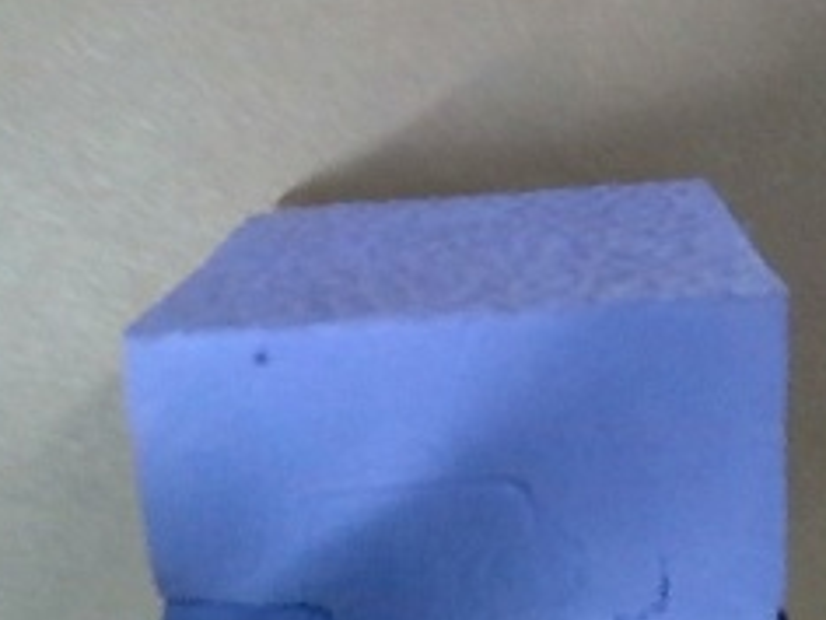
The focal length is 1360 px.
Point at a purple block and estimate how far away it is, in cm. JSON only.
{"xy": [460, 439], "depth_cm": 12.1}
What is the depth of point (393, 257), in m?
0.147
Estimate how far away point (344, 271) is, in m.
0.141
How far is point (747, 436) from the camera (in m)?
0.122
